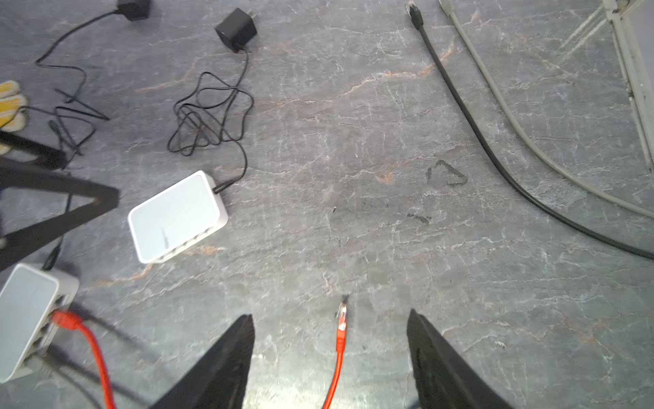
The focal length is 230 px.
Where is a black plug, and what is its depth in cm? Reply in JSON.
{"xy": [237, 30], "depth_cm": 34.4}
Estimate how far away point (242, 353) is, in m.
0.09
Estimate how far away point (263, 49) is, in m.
0.36
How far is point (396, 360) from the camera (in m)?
0.24
